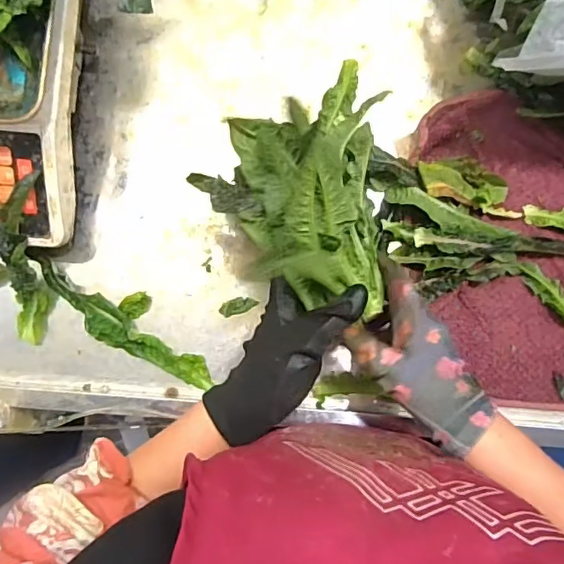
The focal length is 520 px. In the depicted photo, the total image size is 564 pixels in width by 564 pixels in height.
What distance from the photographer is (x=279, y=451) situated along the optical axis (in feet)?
0.99

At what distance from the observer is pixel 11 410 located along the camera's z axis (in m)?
0.48

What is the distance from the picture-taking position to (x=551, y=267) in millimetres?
502

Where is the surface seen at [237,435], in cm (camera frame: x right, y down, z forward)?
(-3.2, 11.1, 37.3)

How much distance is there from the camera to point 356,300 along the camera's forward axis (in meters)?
0.37

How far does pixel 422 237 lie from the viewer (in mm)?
472

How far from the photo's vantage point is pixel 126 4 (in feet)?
1.68

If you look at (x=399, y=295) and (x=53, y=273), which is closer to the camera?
(x=399, y=295)

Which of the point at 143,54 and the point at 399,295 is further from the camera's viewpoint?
the point at 143,54

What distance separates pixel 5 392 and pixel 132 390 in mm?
121

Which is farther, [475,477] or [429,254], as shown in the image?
[429,254]

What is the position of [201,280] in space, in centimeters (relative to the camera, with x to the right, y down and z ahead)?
(-7.9, -0.2, 50.7)

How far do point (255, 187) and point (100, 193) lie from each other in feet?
0.64

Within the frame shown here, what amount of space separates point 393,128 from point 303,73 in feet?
0.35

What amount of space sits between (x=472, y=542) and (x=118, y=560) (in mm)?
164

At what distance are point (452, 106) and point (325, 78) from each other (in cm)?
12.7

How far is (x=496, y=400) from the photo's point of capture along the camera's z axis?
0.50m

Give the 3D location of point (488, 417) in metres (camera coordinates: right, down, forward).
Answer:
(0.146, 0.096, 0.364)

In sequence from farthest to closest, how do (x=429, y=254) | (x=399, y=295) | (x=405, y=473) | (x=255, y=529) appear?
(x=429, y=254) > (x=399, y=295) > (x=405, y=473) > (x=255, y=529)

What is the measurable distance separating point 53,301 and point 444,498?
1.297ft

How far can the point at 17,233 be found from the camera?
18.14 inches

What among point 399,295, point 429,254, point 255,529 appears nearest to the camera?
point 255,529

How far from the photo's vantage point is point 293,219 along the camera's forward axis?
37.8 cm
